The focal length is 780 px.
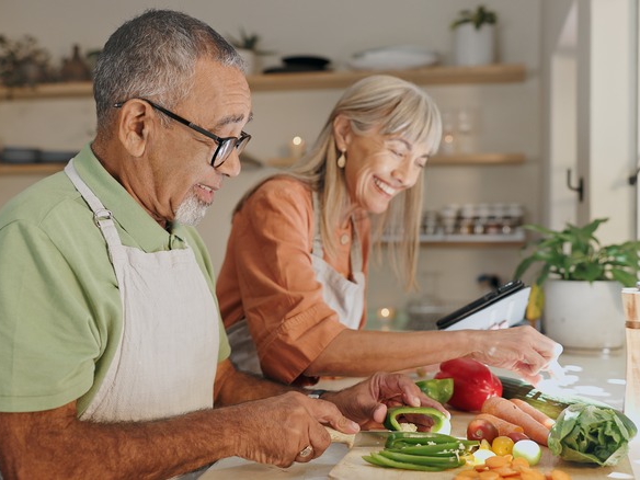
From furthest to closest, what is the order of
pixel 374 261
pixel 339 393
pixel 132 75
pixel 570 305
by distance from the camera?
pixel 374 261
pixel 570 305
pixel 339 393
pixel 132 75

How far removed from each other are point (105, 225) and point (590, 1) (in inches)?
70.6

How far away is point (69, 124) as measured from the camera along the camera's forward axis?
4283mm

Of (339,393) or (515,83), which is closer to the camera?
(339,393)

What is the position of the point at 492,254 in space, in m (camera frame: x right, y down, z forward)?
(0.87, 0.07, 3.97)

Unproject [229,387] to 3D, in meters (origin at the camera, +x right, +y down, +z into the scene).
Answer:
(-0.17, 0.28, 1.46)

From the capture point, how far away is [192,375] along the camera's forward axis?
4.02 ft

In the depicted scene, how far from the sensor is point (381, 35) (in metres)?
4.01

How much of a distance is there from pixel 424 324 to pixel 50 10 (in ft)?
8.80

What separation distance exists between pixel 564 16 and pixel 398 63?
959 millimetres

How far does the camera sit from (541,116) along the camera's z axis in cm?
377

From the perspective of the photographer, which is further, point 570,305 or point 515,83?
point 515,83

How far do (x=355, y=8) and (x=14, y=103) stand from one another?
195 cm

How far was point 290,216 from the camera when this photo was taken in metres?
1.61

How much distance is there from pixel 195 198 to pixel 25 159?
3238mm

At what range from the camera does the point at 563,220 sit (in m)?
3.25

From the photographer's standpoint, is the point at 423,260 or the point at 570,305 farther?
the point at 423,260

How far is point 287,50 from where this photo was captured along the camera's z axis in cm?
410

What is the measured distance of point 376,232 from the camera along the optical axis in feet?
6.87

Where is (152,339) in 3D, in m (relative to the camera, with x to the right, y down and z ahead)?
(-0.24, 0.14, 1.13)

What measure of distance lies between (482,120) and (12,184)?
2.58 meters

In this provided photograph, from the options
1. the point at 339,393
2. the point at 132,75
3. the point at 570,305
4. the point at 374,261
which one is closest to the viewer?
the point at 132,75

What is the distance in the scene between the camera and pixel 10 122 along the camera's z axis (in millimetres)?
4332
